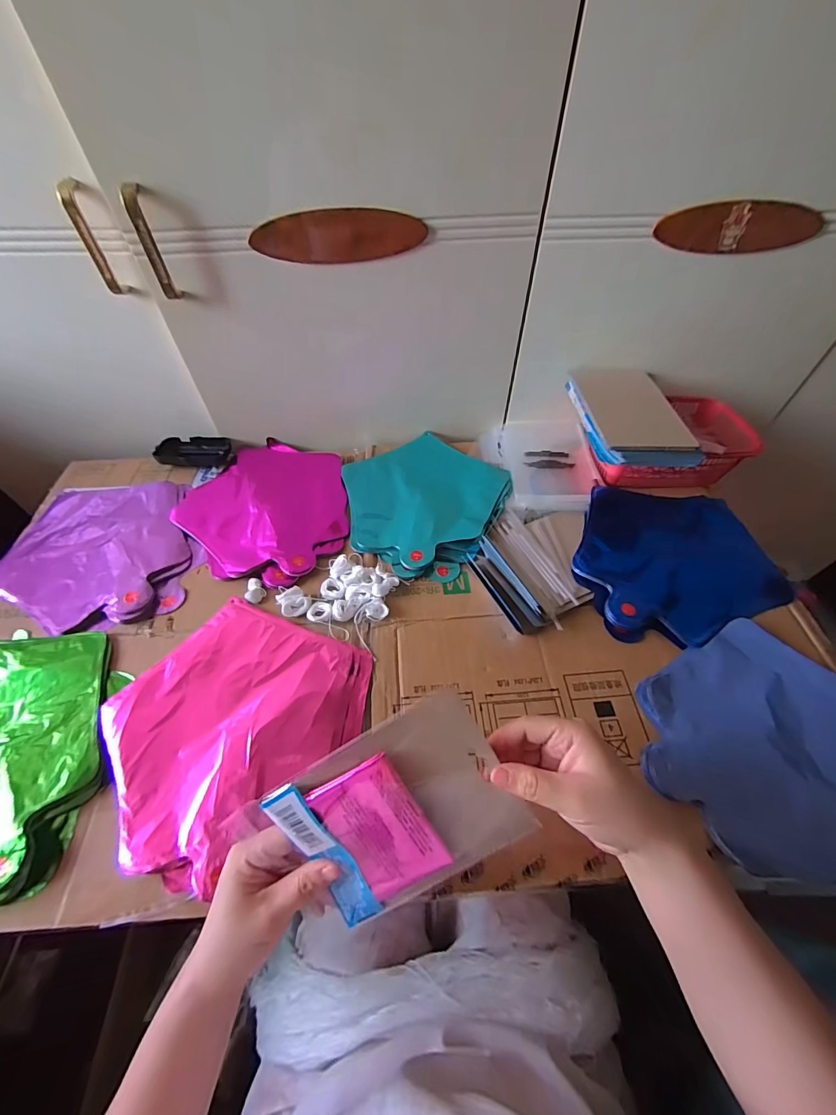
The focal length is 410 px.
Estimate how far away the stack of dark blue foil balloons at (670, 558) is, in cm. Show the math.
Endpoints: (573, 576), (786, 576)
Real size ≈ 27.0 cm
Size in the image = 786 - 573 = 213 px
Depth = focal length * real size / size in the image = 410 * 27.0 / 213 = 52.0 cm
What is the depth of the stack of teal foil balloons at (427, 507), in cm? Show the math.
Endpoints: (344, 488), (511, 488)
Real size ≈ 23.7 cm
Size in the image = 511 - 344 = 167 px
Depth = focal length * real size / size in the image = 410 * 23.7 / 167 = 58.2 cm
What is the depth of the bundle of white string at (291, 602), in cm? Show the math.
Endpoints: (279, 612), (311, 598)
Real size ≈ 4.0 cm
Size in the image = sqrt((311 - 279)^2 + (612 - 598)^2) = 35 px
Depth = focal length * real size / size in the image = 410 * 4.0 / 35 = 46.9 cm
